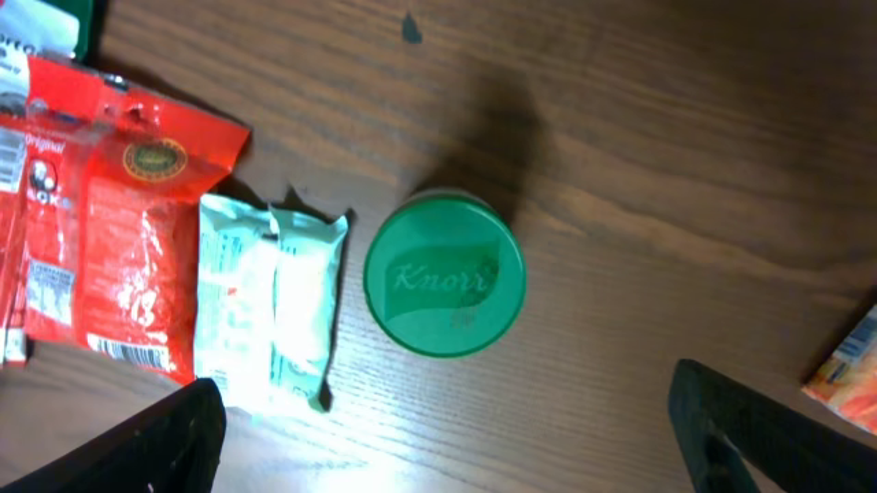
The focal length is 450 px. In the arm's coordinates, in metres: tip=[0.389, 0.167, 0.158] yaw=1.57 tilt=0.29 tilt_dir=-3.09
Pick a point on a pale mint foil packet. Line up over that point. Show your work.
Pale mint foil packet: pixel (269, 259)
Spot straight below the gripper: (438, 303)
Error right in the picture: about -0.091 m
Error up in the picture: about 0.007 m
Picture right, in the arm's axes = (cos(yaw), sin(yaw)) = (cos(1.57), sin(1.57)) = (0.001, 1.000)
Picture up, in the arm's axes = (-sin(yaw), cos(yaw)) = (-1.000, 0.001)
Move = error right * picture right + error up * picture up = -0.091 * (0.001, 1.000) + 0.007 * (-1.000, 0.001) = (-0.007, -0.091) m
New position = tip + move = (0.389, 0.167) + (-0.007, -0.091) = (0.382, 0.076) m
Distance to move = sqrt((-0.007)^2 + (-0.091)^2) = 0.091 m
Lined up to begin with (within 0.02 m)? 0.091 >= 0.02, so no
